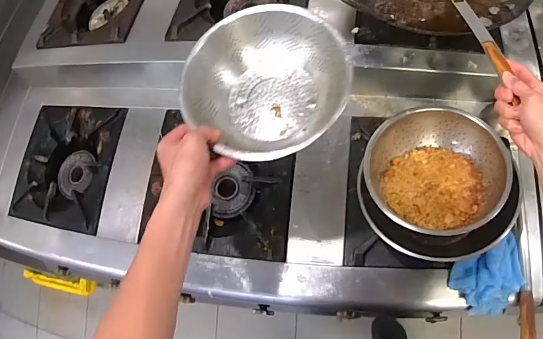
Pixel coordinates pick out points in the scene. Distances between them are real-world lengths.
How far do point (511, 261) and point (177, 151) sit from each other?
1.923 ft

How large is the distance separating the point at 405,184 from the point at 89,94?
757 millimetres

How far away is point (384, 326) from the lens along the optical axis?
4.336 ft

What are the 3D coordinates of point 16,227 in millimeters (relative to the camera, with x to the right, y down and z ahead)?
(-597, 139, 795)

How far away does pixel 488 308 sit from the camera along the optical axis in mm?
611

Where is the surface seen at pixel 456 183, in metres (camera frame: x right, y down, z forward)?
(0.316, 0.028, 0.648)

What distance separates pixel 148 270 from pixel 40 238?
558 mm

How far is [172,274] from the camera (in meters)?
0.410

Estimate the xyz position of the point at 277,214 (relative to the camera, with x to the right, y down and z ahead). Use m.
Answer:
(0.009, 0.082, 0.746)

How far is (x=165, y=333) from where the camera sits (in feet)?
1.272

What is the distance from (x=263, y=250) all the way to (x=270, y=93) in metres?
0.287

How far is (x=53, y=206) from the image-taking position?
820 millimetres

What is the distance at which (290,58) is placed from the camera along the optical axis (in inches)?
23.62

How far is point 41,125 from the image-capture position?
907 millimetres

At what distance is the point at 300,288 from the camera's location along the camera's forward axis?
0.696 metres

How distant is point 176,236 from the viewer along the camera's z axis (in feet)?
1.380
